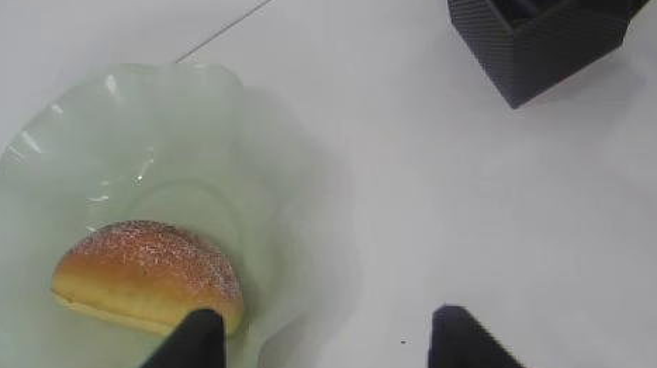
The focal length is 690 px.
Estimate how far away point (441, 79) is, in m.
0.423
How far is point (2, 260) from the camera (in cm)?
42.3
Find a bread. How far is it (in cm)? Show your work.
Location: (139, 274)
Endpoints: (65, 254), (241, 298)
Apparent size = sqrt((241 - 65)^2 + (298 - 254)^2) = 181 px
Actual size ≈ 10.4 cm
Depth = focal length * actual size / apparent size = 690 * 10.4 / 181 = 39.6 cm
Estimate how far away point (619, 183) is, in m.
0.380
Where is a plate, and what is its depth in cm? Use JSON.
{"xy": [175, 145], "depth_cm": 44.6}
